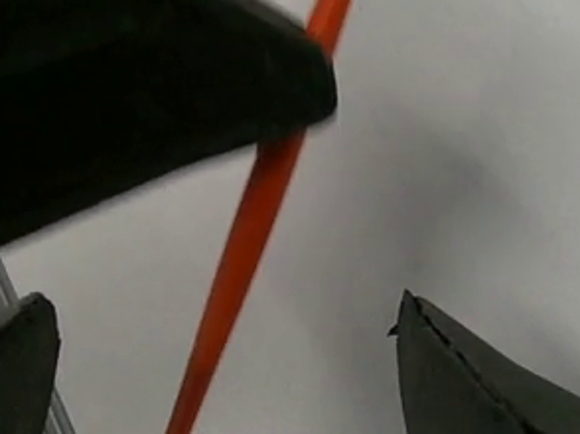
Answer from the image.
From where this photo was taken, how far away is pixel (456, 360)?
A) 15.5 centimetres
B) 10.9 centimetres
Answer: B)
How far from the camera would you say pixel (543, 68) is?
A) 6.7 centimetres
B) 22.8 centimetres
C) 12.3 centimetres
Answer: B)
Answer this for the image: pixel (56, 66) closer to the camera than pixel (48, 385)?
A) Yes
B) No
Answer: A)
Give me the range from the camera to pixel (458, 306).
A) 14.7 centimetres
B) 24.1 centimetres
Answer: B)
